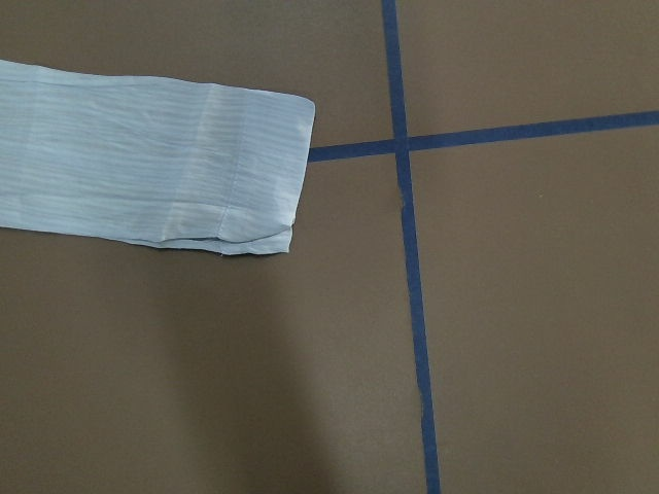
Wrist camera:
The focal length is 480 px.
the cuff_width = 48 millimeters
the cuff long side = 107 millimeters
